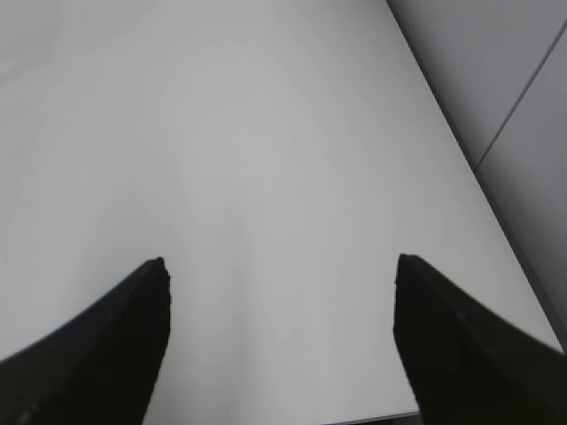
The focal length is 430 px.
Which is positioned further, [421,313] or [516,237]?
[516,237]

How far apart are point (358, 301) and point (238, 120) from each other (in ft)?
0.781

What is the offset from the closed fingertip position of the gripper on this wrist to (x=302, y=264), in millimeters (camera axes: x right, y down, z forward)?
(16, 36, 269)

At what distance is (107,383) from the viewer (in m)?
0.083

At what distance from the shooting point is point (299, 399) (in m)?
0.324

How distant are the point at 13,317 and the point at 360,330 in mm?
270

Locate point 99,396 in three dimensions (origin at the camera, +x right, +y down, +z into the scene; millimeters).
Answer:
(-34, 36, 79)

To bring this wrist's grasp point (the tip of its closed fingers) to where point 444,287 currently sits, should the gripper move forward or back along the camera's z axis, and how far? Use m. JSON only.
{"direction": "back", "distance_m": 0.023}

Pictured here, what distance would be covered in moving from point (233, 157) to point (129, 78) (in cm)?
16.6

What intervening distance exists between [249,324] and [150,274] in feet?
0.854

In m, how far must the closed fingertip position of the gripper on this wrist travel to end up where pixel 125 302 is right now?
0.043

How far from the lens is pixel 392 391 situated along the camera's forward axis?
0.334 metres

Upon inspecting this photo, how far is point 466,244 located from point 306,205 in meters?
0.159

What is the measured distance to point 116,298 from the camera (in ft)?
0.312

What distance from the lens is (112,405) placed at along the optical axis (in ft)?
0.279

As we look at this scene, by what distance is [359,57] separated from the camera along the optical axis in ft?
1.917

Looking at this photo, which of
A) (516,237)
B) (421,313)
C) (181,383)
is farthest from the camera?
(516,237)

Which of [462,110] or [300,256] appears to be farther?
[462,110]

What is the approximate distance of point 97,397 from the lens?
78mm

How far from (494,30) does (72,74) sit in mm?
461

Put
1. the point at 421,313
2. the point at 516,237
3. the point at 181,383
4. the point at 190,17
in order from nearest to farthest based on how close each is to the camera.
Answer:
the point at 421,313
the point at 181,383
the point at 516,237
the point at 190,17

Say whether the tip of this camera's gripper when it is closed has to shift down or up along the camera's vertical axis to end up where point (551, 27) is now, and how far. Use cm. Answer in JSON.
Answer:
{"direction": "up", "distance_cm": 17.1}

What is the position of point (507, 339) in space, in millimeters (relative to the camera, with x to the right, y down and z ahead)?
(39, 25, 78)

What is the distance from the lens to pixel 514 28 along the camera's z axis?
422 mm

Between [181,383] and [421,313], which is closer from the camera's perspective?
[421,313]

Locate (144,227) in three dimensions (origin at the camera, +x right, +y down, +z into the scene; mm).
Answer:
(-127, 29, 393)

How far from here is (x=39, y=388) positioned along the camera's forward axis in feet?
0.214
